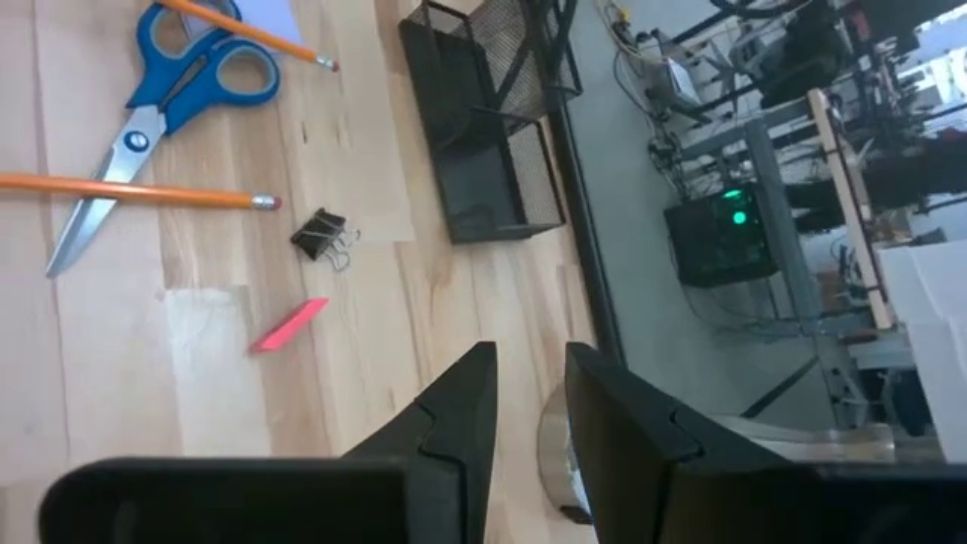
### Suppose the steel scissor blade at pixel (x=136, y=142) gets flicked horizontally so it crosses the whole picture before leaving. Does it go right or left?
right

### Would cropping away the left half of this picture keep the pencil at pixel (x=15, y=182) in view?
no

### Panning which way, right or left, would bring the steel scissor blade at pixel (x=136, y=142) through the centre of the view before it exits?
left

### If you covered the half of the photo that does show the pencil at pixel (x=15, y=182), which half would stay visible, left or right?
right

